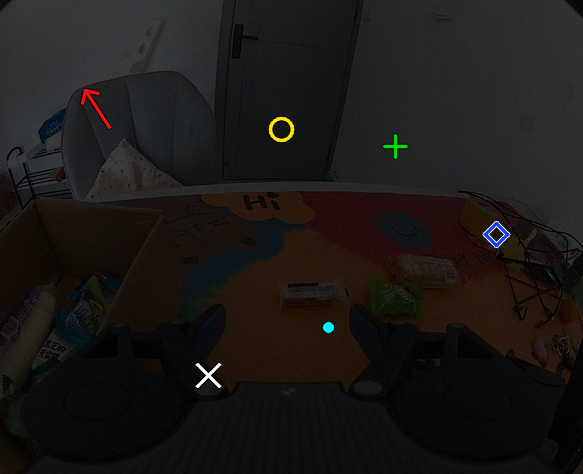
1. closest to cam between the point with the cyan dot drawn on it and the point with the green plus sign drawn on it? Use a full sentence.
In the comparison between the point with the cyan dot drawn on it and the point with the green plus sign drawn on it, the closer to the camera is the point with the cyan dot drawn on it.
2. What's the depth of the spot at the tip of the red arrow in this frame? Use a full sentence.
The camera's distance to the spot at the tip of the red arrow comes out to 19.4 inches.
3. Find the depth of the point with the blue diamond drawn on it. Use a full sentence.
In camera coordinates, the point with the blue diamond drawn on it has a depth of 16.6 inches.
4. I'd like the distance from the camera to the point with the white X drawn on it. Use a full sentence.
Seen from the camera, the point with the white X drawn on it lies at a depth of 2.5 inches.
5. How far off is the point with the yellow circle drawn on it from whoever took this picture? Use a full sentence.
The camera is separated from the point with the yellow circle drawn on it by 68.5 inches.
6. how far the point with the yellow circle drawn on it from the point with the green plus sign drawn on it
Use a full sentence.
The real-world distance between the point with the yellow circle drawn on it and the point with the green plus sign drawn on it is approximately 32.6 inches.
